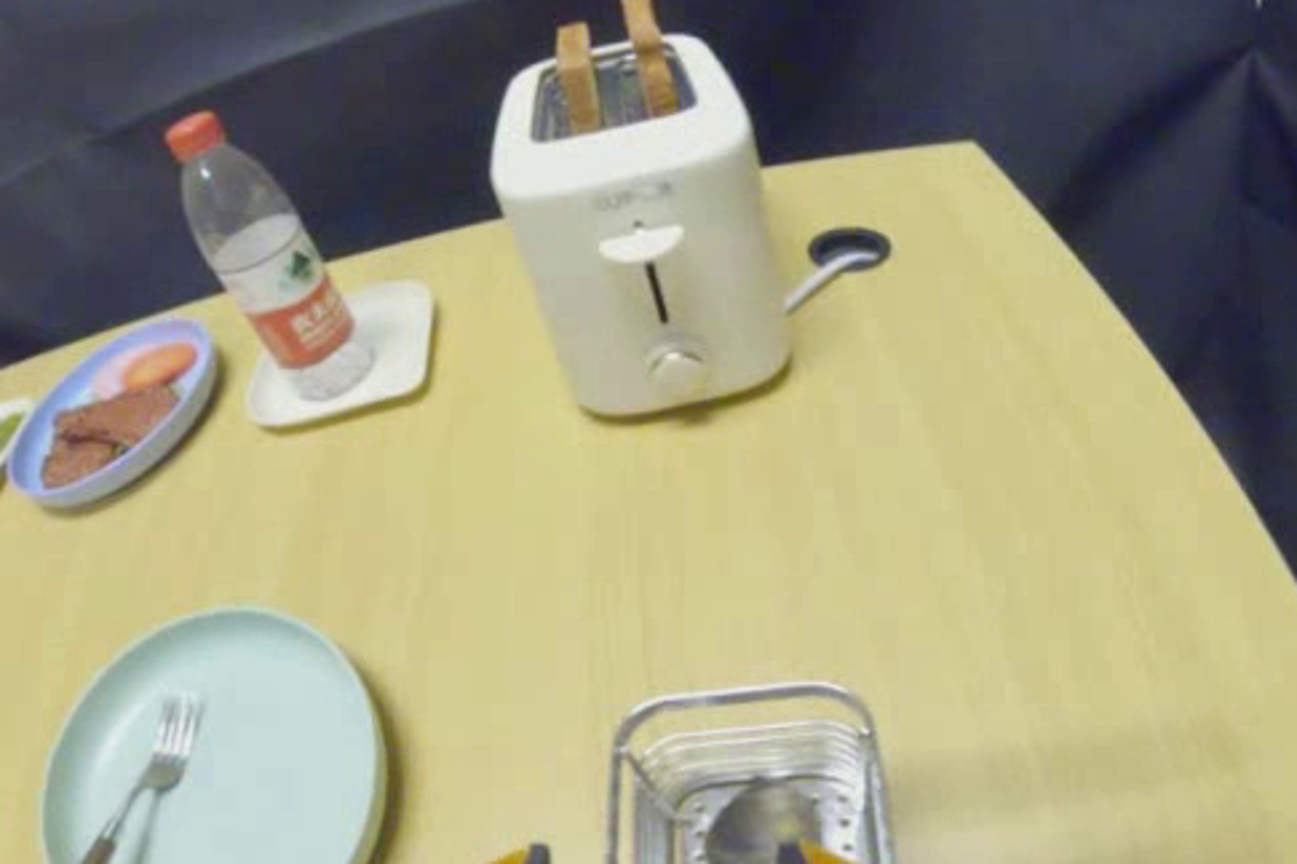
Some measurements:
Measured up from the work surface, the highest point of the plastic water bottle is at 0.221 meters.
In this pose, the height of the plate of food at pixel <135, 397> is 0.041 meters.
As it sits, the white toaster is 0.170 meters tall.
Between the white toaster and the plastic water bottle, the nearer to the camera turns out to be the white toaster.
